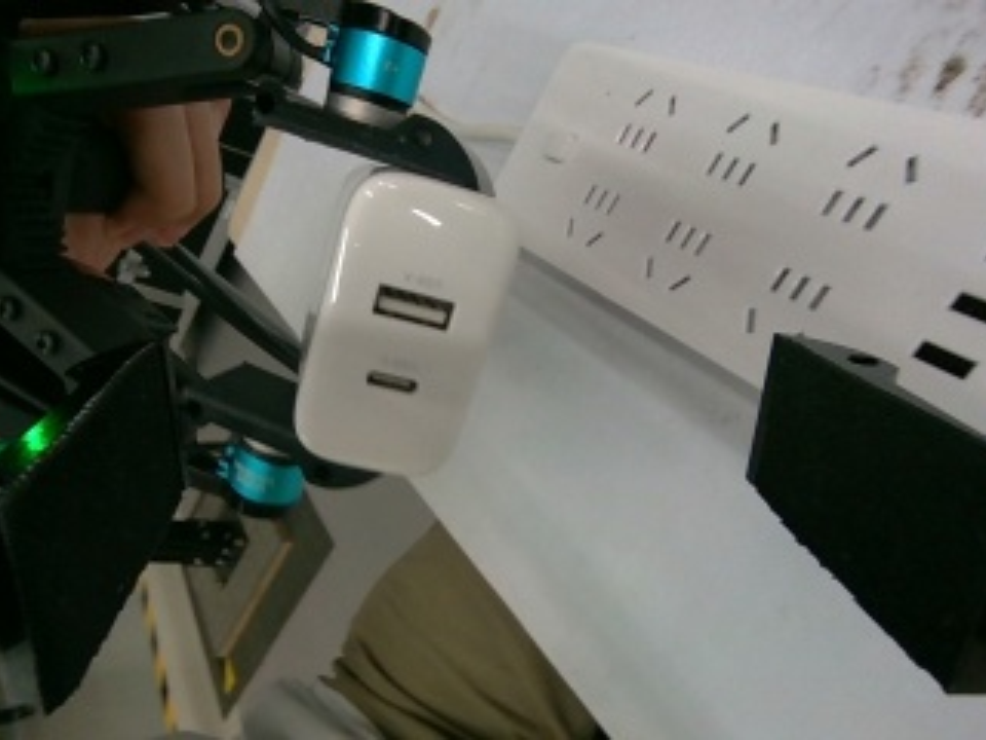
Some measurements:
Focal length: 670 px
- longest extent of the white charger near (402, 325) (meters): 0.05
